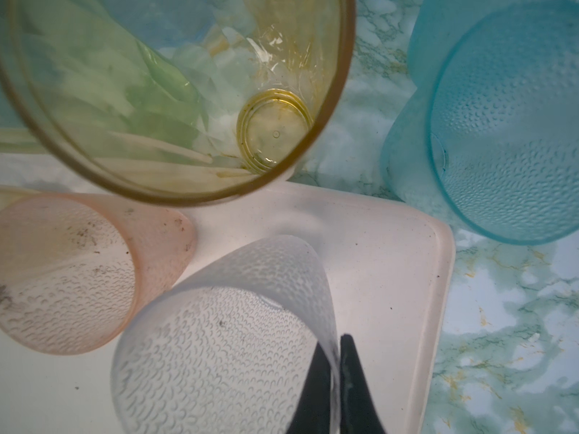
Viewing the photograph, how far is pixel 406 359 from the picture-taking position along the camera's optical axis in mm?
197

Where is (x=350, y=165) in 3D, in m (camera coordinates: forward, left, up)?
(0.190, -0.050, 0.039)

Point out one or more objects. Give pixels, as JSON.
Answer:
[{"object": "clear tumbler", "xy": [219, 337]}]

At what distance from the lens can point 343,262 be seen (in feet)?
0.640

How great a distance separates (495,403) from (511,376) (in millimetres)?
27

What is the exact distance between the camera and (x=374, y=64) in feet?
0.589

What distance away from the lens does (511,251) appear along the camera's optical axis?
18.0cm

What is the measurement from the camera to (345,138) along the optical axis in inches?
7.41

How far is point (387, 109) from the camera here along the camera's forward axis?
18.2 centimetres

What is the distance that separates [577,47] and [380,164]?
0.124 metres

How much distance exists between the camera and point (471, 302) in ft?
0.618

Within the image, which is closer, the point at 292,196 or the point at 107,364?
the point at 292,196

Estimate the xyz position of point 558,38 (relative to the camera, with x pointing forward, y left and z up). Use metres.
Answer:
(0.066, -0.090, 0.057)

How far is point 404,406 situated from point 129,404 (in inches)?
8.20

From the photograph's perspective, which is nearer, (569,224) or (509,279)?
(569,224)

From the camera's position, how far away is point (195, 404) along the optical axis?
11.1 cm

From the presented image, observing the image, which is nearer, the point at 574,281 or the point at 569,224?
the point at 569,224

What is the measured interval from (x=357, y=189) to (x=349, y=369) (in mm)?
141
